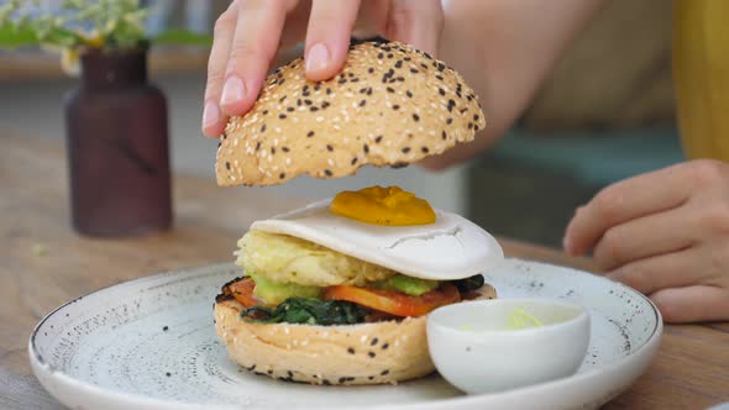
(1) What is the real-world size of the small white bowl at its longest in cm?
Solution: 5.5 cm or so.
(2) What is the real-world size of the sesame seed bun top at its longest in cm?
Solution: 10.0 cm or so.
(3) What is the real-world size of the fried egg at its longest in cm?
Solution: 9.6 cm or so.
(4) What is the real-world size of the bottom bun half at its longest in cm?
Solution: 10.4 cm or so.
(5) What's the z-distance of the fried egg from the camera in cm?
Solution: 53.0 cm or so.
(6) Find the true width of the burger. [cm]
Solution: 11.1 cm or so.
(7) What's the camera depth reading for the small white bowl in cm?
Solution: Its depth is about 47.3 cm.
